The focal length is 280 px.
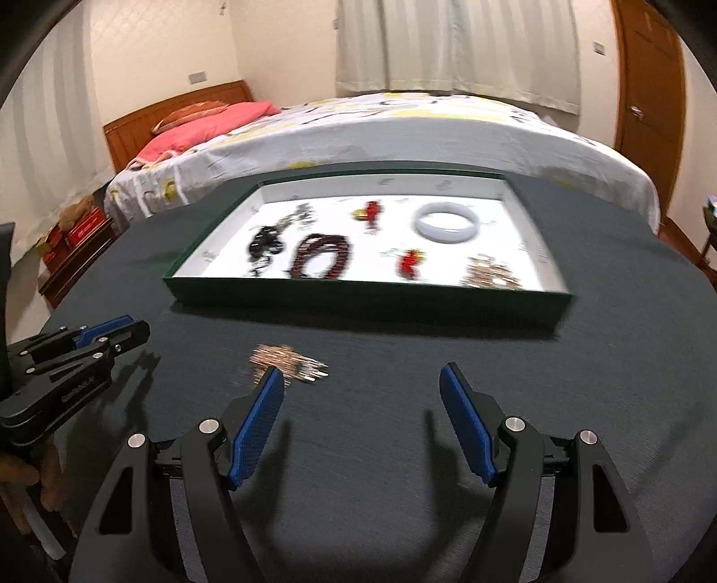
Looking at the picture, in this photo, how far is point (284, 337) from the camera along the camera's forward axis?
18.3 centimetres

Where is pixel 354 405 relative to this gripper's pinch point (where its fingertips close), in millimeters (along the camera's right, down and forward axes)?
(-5, 21, 14)

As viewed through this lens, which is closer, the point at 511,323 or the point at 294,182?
the point at 511,323

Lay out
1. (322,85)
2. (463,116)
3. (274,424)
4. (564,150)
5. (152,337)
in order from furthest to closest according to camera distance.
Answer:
(322,85)
(463,116)
(564,150)
(152,337)
(274,424)

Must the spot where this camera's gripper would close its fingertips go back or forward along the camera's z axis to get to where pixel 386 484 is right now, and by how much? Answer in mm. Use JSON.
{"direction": "back", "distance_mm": 19}

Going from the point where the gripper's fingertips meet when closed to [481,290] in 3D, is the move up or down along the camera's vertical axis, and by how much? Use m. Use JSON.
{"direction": "up", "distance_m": 0.042}

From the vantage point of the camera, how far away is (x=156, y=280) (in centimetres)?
26.3

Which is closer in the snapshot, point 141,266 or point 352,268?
point 352,268

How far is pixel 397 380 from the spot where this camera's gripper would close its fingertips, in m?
0.031

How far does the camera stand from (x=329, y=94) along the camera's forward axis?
5.196ft

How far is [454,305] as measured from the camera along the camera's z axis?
15.7 cm

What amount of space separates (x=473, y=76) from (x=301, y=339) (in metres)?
1.878

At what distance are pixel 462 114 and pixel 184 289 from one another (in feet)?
1.968

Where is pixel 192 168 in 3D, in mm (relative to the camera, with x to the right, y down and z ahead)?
(-522, -407, 656)

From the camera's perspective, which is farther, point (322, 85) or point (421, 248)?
point (322, 85)

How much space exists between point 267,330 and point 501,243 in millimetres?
215

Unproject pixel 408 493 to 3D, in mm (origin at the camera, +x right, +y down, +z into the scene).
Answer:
(21, 91, 106)

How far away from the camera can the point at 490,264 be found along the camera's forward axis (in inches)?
7.92

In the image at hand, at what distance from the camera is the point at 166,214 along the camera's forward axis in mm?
429

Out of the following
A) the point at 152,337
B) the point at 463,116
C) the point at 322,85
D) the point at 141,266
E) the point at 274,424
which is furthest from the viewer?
the point at 322,85

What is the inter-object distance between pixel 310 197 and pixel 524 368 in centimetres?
31.7

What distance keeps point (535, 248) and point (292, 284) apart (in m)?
0.200

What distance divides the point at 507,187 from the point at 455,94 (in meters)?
1.648

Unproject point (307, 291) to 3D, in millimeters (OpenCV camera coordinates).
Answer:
(-35, -6, 172)

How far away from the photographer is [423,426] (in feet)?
0.427

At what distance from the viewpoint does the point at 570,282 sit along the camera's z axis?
14.3 centimetres

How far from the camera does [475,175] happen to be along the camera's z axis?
0.930 feet
